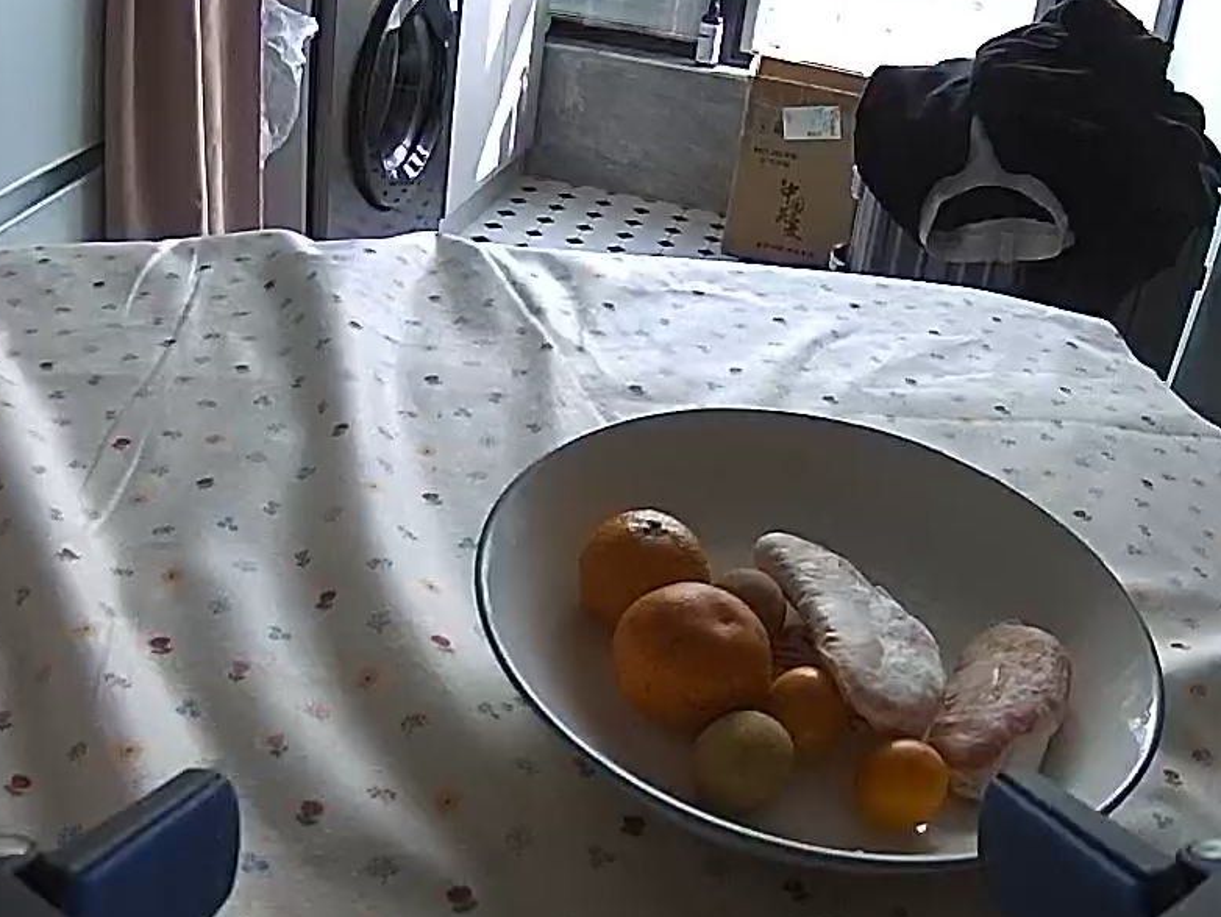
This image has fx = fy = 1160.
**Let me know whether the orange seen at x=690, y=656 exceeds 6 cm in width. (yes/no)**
no

